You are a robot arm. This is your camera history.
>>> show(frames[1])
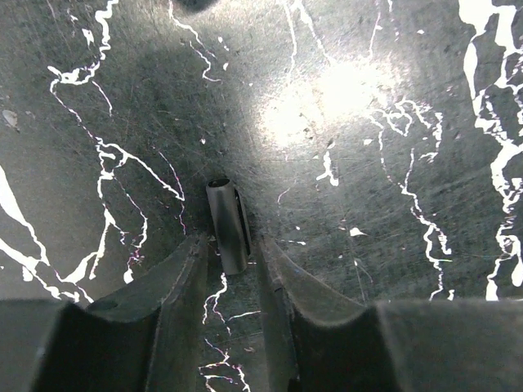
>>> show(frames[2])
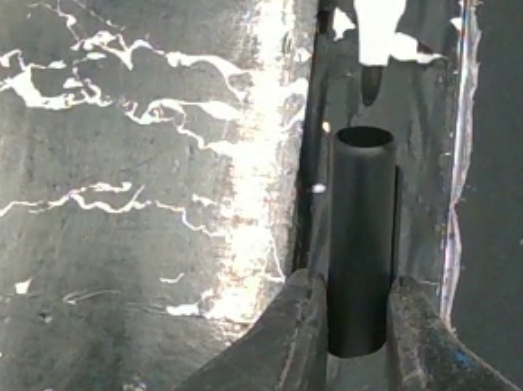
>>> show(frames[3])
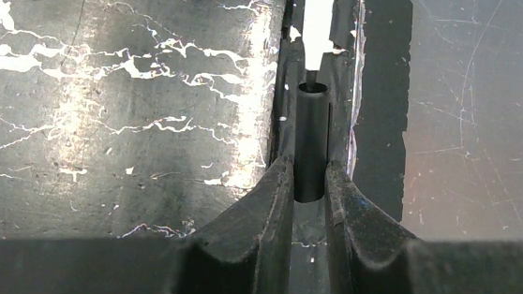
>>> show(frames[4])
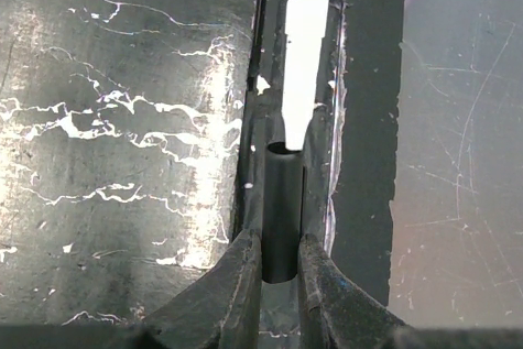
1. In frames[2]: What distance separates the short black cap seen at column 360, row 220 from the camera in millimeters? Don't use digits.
one hundred thirty-two millimetres
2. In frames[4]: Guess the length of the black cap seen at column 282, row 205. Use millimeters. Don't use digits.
forty millimetres
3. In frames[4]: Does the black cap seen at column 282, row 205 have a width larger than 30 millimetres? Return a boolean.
false
